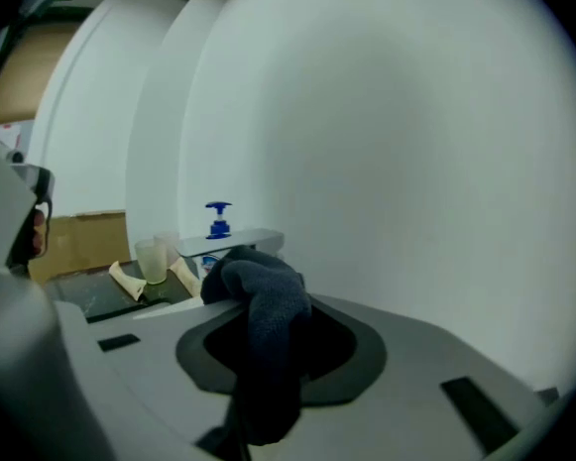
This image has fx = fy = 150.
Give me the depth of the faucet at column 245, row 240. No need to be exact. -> Looks like 12 cm.
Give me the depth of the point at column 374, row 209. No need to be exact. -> Looks like 14 cm.
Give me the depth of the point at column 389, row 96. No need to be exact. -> Looks like 10 cm.
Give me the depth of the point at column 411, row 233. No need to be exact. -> Looks like 12 cm.
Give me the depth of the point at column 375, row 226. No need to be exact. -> Looks like 14 cm.
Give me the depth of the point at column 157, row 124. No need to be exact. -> Looks like 36 cm.
